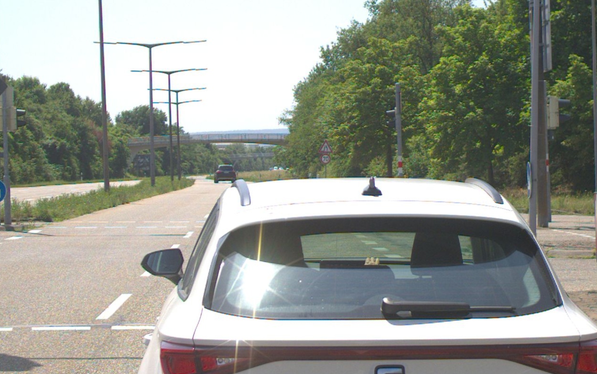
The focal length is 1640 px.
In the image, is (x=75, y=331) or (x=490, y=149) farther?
(x=490, y=149)

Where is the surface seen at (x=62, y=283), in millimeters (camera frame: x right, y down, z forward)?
(-2943, 1199, 20464)

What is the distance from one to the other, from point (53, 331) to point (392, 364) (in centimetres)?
1024

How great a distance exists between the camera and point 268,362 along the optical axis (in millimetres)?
4990

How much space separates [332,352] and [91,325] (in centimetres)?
1058

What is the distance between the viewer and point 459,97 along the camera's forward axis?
62.8 metres

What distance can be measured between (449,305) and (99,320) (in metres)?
10.9

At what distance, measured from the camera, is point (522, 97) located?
6245 cm

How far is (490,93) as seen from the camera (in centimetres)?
6390

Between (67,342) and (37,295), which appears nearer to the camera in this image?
(67,342)

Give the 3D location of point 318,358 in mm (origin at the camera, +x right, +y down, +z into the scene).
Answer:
(61, 520, 5006)

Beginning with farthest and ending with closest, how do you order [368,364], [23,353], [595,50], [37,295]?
[595,50] > [37,295] > [23,353] > [368,364]

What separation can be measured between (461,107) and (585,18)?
6139mm

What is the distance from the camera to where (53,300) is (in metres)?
18.1

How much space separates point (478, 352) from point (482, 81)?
60.2m

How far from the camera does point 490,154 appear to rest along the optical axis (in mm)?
62725

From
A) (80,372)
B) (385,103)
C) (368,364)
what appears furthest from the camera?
(385,103)

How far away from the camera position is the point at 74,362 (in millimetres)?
12537

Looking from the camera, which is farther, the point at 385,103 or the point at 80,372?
the point at 385,103

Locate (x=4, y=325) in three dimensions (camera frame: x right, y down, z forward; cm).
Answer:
(-278, 130, 1547)

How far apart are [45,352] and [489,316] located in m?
8.61

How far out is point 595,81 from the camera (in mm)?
57658

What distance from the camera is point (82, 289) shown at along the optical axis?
64.6 feet
